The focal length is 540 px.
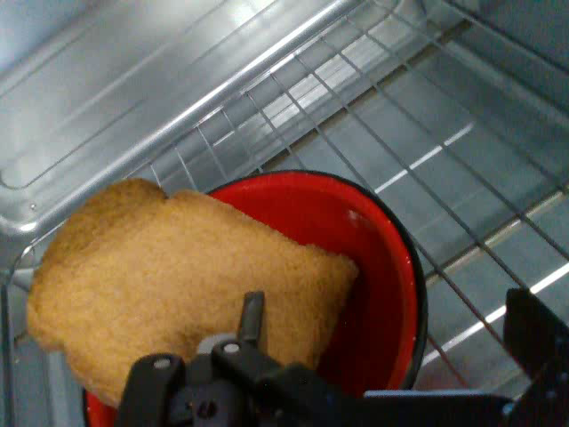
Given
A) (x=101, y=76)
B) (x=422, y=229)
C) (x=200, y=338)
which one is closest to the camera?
(x=200, y=338)

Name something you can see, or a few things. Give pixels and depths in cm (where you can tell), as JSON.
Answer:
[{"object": "wire rack", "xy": [461, 169]}, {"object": "red bowl", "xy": [383, 259], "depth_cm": 22.2}]

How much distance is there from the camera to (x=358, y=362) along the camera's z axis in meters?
0.228

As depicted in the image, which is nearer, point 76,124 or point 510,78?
point 510,78

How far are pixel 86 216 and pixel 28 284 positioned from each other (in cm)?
20.4

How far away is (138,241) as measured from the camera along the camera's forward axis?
250 mm

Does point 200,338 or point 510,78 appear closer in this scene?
point 200,338

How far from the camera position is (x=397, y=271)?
20.7 cm

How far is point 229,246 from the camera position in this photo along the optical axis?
0.249 m

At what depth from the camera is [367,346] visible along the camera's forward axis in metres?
0.227

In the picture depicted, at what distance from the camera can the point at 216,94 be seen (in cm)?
42.2

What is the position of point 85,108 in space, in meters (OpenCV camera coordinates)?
(-0.148, -0.078, 0.402)

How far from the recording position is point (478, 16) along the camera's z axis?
0.340m

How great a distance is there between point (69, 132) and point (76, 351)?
22.9 centimetres

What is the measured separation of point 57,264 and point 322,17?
0.278 m

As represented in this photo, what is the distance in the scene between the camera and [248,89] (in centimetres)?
42.3

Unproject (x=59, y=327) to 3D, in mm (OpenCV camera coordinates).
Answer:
(-97, 49, 233)

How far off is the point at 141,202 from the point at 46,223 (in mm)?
222
